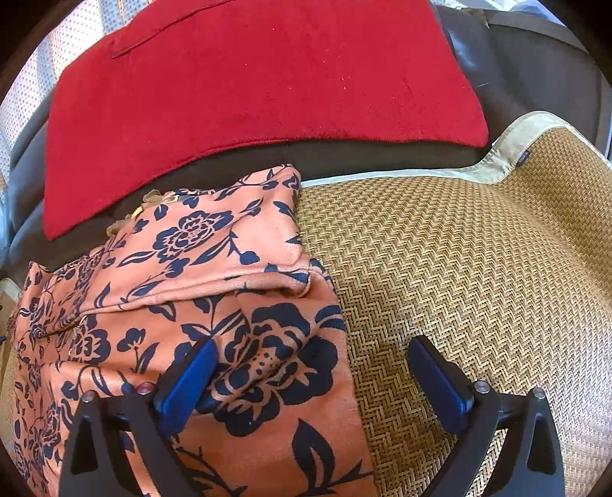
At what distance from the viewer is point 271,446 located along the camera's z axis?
0.273 feet

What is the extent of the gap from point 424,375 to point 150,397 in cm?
11.4

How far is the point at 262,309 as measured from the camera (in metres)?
0.129

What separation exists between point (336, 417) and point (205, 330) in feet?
0.288

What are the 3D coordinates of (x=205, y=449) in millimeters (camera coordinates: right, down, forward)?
(-48, 90, 81)

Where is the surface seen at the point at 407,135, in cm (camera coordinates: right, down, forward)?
(13.5, -16.7, 24.9)

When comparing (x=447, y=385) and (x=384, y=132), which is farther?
(x=384, y=132)

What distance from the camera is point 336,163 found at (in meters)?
0.274

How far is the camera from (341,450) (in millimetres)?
80

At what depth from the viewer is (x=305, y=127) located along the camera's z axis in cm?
24.5

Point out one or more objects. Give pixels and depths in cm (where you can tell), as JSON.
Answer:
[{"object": "red cloth", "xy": [249, 88]}, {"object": "woven mat", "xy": [477, 260]}, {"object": "floral garment", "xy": [214, 290], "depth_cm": 13.8}]

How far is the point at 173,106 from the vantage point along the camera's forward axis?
0.210 m

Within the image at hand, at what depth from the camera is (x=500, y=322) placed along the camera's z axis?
4.44 inches

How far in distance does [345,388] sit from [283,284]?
0.223ft

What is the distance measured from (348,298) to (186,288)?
106 mm

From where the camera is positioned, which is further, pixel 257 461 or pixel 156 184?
pixel 156 184

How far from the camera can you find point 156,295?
0.140 metres

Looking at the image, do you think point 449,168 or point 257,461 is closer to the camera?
point 257,461
